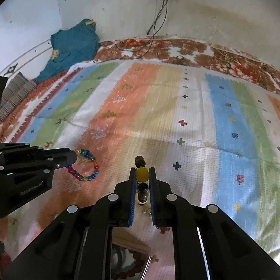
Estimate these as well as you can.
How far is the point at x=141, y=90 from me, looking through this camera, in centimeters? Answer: The depth is 40cm.
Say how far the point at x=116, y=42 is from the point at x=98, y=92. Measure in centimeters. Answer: About 59cm apart.
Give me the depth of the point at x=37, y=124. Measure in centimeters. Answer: The depth is 36cm.
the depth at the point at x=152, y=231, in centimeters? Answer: 18cm.
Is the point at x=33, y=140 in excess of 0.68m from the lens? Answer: nope
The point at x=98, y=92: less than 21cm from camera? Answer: nope
